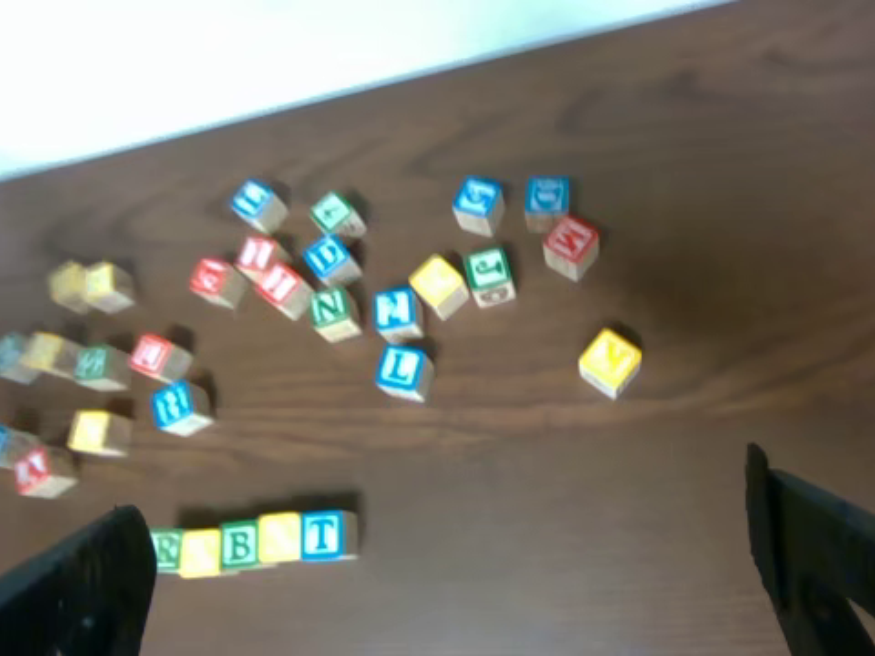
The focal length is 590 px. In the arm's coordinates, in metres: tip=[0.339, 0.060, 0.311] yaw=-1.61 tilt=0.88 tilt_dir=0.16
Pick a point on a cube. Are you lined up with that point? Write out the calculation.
Cube: pixel (609, 361)
Spot straight below the gripper: (552, 580)
Gap right in the image ≈ 0.049 m
Gap up in the image ≈ 0.132 m
Image right, in the arm's axes = (cos(yaw), sin(yaw)) = (cos(-1.61), sin(-1.61)) = (-0.039, -0.999)
Image up, in the arm's axes = (-sin(yaw), cos(yaw)) = (0.999, -0.039)
Move = gap right × image right + gap up × image up = 0.049 × (-0.039, -0.999) + 0.132 × (0.999, -0.039) = (0.130, -0.054) m
New position = tip + move = (0.339, 0.060) + (0.130, -0.054) = (0.469, 0.006) m
Length of the move = √(0.130² + (-0.054)²) = 0.141 m
Lined up (within 0.02 m)? 0.141 ≥ 0.02, so no
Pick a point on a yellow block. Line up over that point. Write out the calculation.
Yellow block: pixel (277, 525)
Spot straight below the gripper: (552, 580)
Gap right in the image ≈ -0.180 m
Gap up in the image ≈ 0.034 m
Image right, in the arm's axes = (cos(yaw), sin(yaw)) = (cos(-1.61), sin(-1.61)) = (-0.039, -0.999)
Image up, in the arm's axes = (-sin(yaw), cos(yaw)) = (0.999, -0.039)
Move = gap right × image right + gap up × image up = -0.180 × (-0.039, -0.999) + 0.034 × (0.999, -0.039) = (0.041, 0.178) m
New position = tip + move = (0.339, 0.060) + (0.041, 0.178) = (0.380, 0.238) m
Length of the move = √(0.041² + 0.178²) = 0.183 m
Lined up before moving (within 0.02 m)? 0.183 ≥ 0.02, so no
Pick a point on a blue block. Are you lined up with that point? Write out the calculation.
Blue block: pixel (480, 194)
Spot straight below the gripper: (552, 580)
Gap right in the image ≈ -0.032 m
Gap up in the image ≈ 0.275 m
Image right, in the arm's axes = (cos(yaw), sin(yaw)) = (cos(-1.61), sin(-1.61)) = (-0.039, -0.999)
Image up, in the arm's axes = (-sin(yaw), cos(yaw)) = (0.999, -0.039)
Move = gap right × image right + gap up × image up = -0.032 × (-0.039, -0.999) + 0.275 × (0.999, -0.039) = (0.276, 0.021) m
New position = tip + move = (0.339, 0.060) + (0.276, 0.021) = (0.615, 0.081) m
Length of the move = √(0.276² + 0.021²) = 0.277 m
Lined up (within 0.02 m)? 0.277 ≥ 0.02, so no
